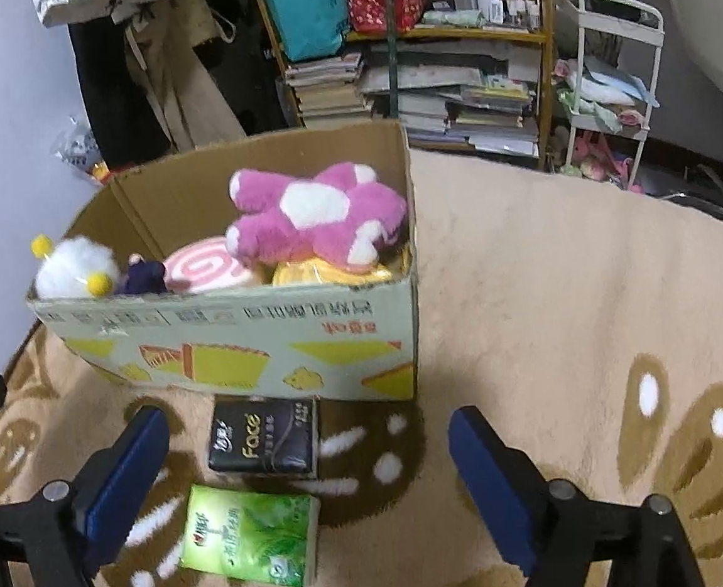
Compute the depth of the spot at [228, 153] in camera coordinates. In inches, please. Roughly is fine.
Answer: 10 in
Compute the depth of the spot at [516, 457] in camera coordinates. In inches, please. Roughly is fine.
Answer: 3 in
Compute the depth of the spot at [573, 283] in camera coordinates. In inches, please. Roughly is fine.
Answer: 11 in
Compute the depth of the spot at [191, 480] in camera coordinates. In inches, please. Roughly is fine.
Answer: 8 in
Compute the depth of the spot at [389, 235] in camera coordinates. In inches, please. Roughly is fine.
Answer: 10 in
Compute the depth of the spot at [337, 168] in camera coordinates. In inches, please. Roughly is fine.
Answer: 10 in
